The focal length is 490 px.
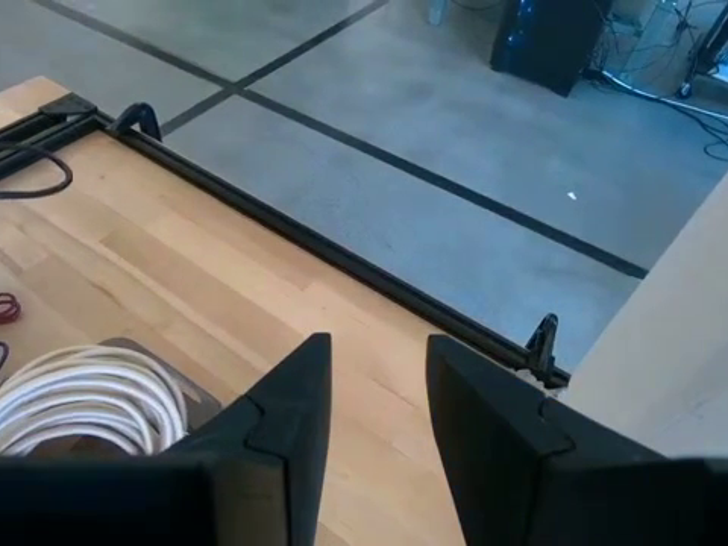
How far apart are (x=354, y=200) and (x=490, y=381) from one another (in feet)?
6.149

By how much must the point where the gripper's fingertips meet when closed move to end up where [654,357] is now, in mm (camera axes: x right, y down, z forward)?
(140, 24, 143)

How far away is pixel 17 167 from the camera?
2.121ft

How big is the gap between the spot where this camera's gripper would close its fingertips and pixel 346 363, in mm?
419

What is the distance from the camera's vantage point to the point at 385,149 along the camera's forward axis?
7.108 ft

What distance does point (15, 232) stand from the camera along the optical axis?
22.79 inches

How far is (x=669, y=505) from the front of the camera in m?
0.042

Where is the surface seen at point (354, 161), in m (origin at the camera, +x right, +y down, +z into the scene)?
(-0.045, -0.472, 2.087)

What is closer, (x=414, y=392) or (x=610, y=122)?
(x=414, y=392)

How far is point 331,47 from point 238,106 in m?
0.774

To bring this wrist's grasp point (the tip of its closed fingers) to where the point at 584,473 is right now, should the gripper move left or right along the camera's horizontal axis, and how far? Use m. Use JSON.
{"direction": "right", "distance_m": 0.019}

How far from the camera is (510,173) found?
215.7 centimetres

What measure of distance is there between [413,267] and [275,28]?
189.8 cm

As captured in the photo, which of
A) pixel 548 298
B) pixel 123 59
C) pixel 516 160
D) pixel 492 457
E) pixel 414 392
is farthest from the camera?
pixel 123 59

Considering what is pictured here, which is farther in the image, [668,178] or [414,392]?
[668,178]

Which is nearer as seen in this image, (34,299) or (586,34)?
(34,299)

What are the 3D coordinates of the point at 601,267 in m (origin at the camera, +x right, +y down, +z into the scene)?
(0.868, -0.020, 1.854)

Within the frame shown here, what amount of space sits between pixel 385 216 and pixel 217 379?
4.785 ft

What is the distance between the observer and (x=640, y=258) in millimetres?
1910

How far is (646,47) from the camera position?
280.0 centimetres

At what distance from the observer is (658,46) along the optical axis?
2.794 metres

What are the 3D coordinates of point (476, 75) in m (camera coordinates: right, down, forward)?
(0.603, -1.063, 2.670)

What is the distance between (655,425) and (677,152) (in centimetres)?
262.2

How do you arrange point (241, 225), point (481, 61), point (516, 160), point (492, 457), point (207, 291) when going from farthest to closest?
point (481, 61), point (516, 160), point (241, 225), point (207, 291), point (492, 457)

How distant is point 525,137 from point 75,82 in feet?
7.097

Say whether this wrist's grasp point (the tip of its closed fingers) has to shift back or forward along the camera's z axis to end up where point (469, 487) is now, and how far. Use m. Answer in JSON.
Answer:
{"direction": "back", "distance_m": 0.026}

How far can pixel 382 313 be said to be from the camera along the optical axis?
56.6 centimetres
